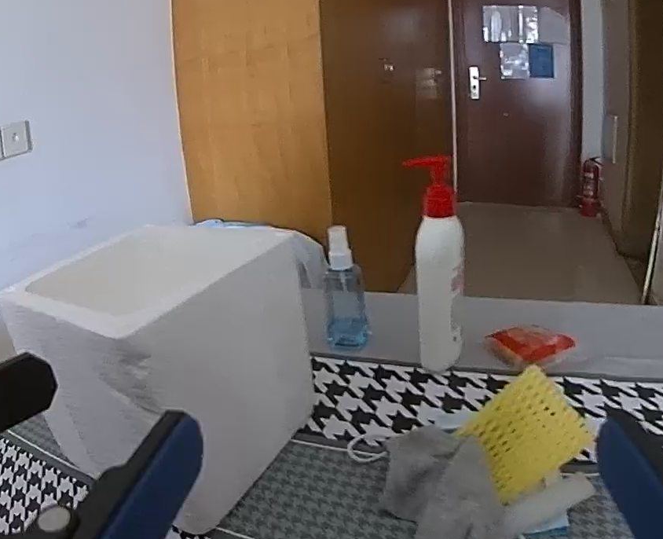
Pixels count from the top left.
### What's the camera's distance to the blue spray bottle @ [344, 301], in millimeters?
Approx. 495 millimeters.

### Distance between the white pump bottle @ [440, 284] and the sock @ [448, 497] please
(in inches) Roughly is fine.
Approx. 8 inches.

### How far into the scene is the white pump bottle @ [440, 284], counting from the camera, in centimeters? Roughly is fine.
Approx. 42 centimeters.

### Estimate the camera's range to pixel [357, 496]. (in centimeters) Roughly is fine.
Approx. 31 centimeters.

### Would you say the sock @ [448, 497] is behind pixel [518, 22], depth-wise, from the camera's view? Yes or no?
No.

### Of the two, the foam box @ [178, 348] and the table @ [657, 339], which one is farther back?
The table.

